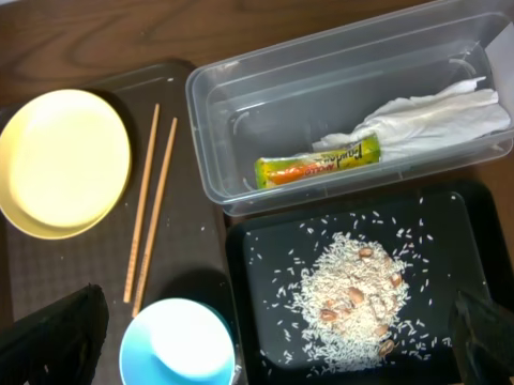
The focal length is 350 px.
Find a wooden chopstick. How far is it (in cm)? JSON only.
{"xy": [172, 132], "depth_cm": 42.2}
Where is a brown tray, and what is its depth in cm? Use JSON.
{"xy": [54, 266], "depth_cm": 42.2}
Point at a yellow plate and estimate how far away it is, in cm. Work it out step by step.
Position in the image: (60, 165)
Endpoints: (7, 217), (113, 111)
Size in the image = √((113 − 7)² + (217 − 111)²) = 150 px
True size ≈ 18.6 cm
Depth = focal length × true size / size in the image = 350 × 18.6 / 150 = 43.4 cm
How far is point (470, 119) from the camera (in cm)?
35.7
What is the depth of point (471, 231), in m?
0.36
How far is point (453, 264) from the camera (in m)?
0.36
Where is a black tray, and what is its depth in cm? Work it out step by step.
Position in the image: (465, 252)
Endpoints: (238, 320), (512, 272)
Size in the image = √((512 − 238)² + (320 − 272)²) = 278 px
True size ≈ 28.3 cm
Depth = focal length × true size / size in the image = 350 × 28.3 / 278 = 35.6 cm
